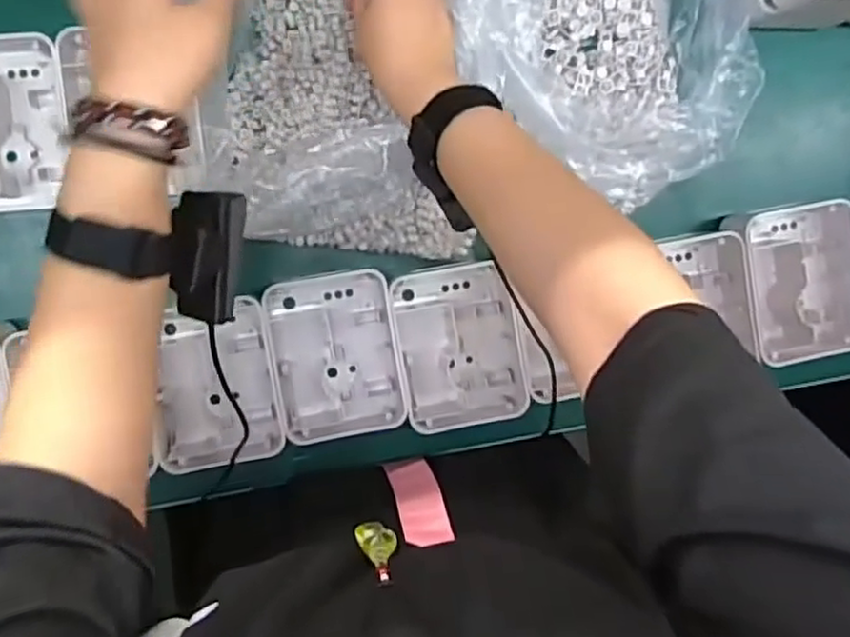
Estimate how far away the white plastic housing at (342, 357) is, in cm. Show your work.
Endpoints: (320, 276), (350, 438)
Actual span ≈ 13.3 cm
Span in pixels = sqrt((350 - 320)^2 + (438 - 276)^2) = 165 px
Focal length ≈ 690 px
Depth = focal length * actual span / span in pixels = 690 * 13.3 / 165 = 55.6 cm
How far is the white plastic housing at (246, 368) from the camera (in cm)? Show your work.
Endpoints: (238, 296), (238, 463)
Actual span ≈ 13.4 cm
Span in pixels = 463 - 296 = 167 px
Depth = focal length * actual span / span in pixels = 690 * 13.4 / 167 = 55.4 cm
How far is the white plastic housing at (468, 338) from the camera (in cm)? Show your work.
Endpoints: (447, 266), (474, 426)
Actual span ≈ 13.3 cm
Span in pixels = sqrt((474 - 447)^2 + (426 - 266)^2) = 162 px
Depth = focal length * actual span / span in pixels = 690 * 13.3 / 162 = 56.6 cm
